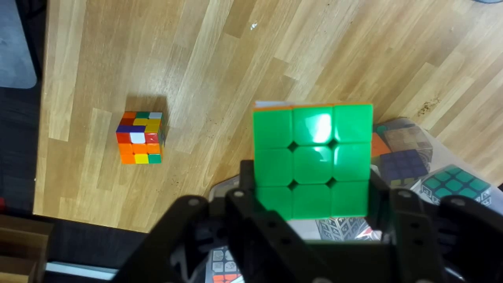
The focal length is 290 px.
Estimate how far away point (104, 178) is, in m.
0.492
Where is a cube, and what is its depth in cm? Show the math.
Pixel: (140, 136)
Endpoints: (140, 111), (140, 163)
Apparent size = 163 - 111 = 52 px
True size ≈ 7.6 cm
Depth = focal length · true size / apparent size = 290 · 7.6 / 52 = 42.4 cm
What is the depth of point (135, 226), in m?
0.573
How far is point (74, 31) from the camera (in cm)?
35.3
